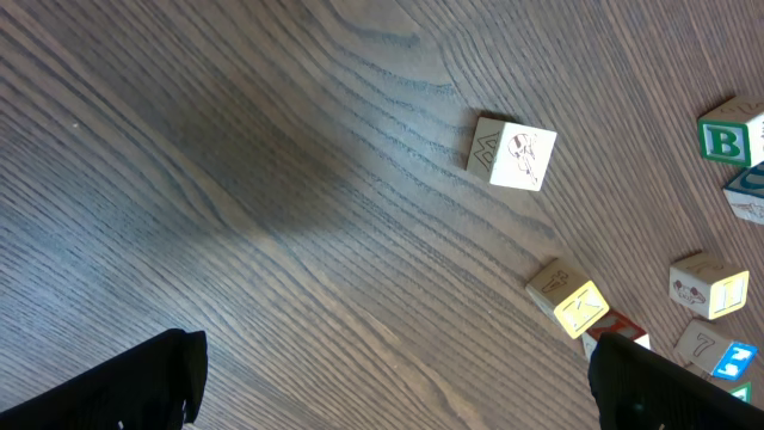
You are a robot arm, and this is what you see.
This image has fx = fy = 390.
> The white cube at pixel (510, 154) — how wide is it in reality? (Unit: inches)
1.5 inches
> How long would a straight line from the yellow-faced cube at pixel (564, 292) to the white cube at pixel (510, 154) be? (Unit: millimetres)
97 millimetres
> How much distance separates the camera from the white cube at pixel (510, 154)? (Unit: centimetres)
18.7 centimetres
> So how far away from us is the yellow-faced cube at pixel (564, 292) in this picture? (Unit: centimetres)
22.8 centimetres
